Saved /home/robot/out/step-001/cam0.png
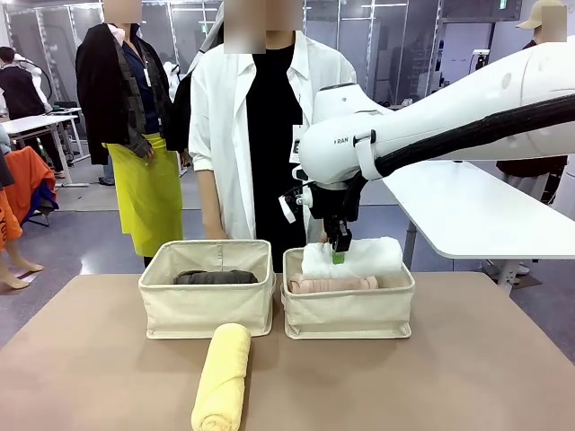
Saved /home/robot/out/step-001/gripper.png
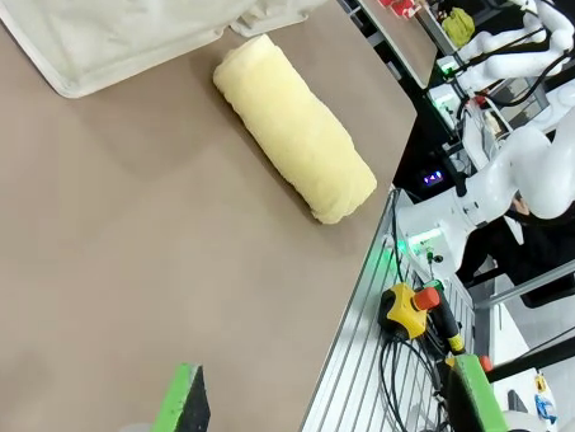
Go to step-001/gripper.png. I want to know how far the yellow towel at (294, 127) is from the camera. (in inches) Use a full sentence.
From where the picture was taken, the yellow towel at (294, 127) is about 18.3 inches away.

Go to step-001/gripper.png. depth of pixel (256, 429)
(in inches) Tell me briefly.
The depth at pixel (256, 429) is 12.6 inches.

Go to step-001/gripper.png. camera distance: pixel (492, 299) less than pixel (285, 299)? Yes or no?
no

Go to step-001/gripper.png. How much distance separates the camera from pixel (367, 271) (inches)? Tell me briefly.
The distance from the camera to pixel (367, 271) is 33.2 inches.

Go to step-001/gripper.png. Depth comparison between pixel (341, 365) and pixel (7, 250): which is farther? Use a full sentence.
Checking pixel (341, 365) against pixel (7, 250), the farther from the camera turns out to be pixel (341, 365).

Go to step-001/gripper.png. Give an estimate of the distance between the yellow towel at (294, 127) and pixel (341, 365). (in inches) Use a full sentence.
The Euclidean distance from the yellow towel at (294, 127) to pixel (341, 365) measures 14.8 inches.

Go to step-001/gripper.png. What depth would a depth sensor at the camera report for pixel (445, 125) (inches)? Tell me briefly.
The depth at pixel (445, 125) is 77.6 inches.

